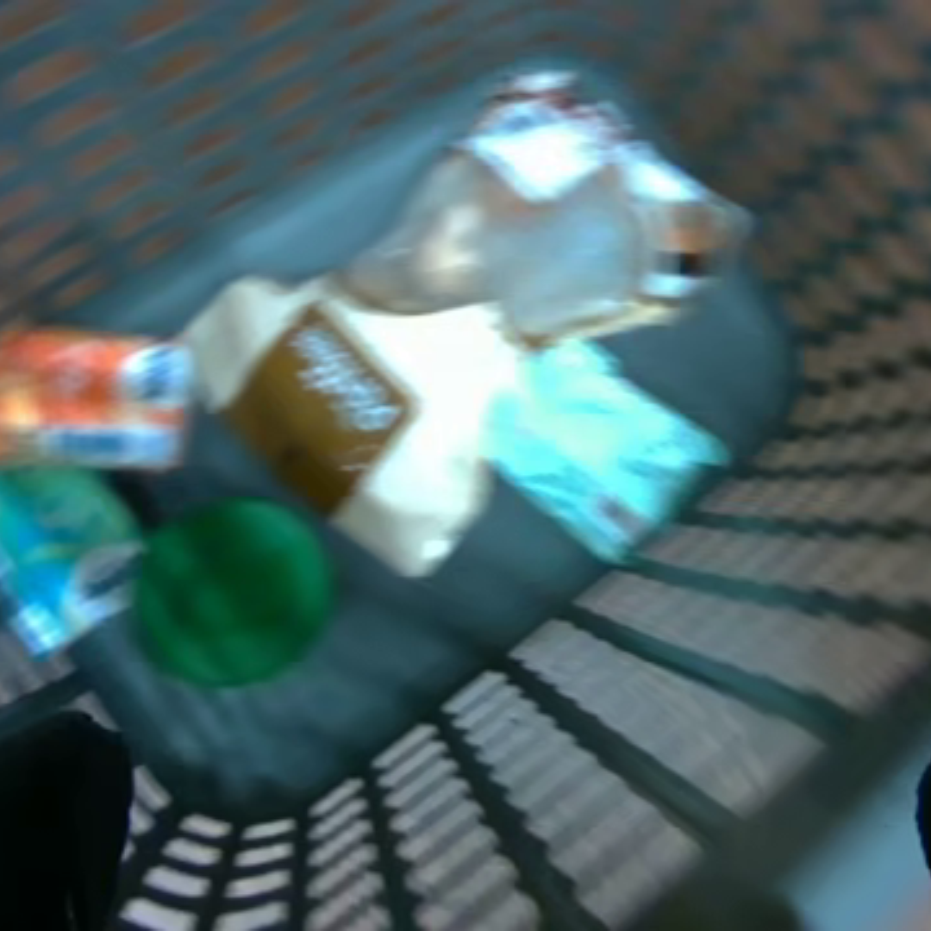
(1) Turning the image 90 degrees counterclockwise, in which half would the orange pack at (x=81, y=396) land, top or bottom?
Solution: Bottom.
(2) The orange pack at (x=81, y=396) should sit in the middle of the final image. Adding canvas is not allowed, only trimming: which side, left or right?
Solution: Right.
